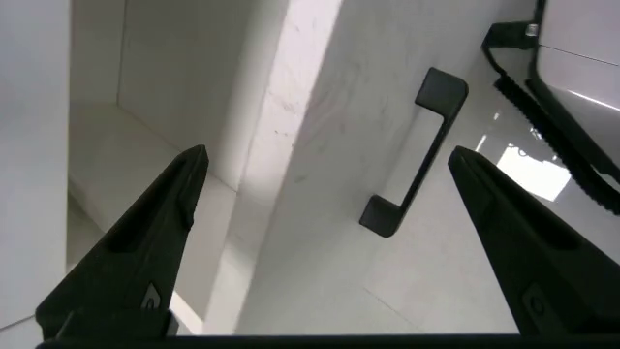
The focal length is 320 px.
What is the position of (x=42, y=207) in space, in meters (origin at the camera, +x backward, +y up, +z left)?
(-0.175, -0.016, 0.150)

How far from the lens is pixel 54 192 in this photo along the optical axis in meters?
0.177

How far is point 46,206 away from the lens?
17.7 centimetres

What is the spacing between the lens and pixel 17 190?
0.532ft

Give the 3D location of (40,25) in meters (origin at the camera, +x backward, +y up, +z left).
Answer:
(-0.139, 0.068, 0.119)

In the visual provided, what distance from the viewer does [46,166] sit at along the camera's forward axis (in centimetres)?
16.7

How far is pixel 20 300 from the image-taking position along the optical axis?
19.1cm

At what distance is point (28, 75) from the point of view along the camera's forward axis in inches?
5.67

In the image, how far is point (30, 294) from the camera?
0.194 meters

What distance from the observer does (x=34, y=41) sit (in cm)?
14.0

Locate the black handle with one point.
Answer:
(444, 93)
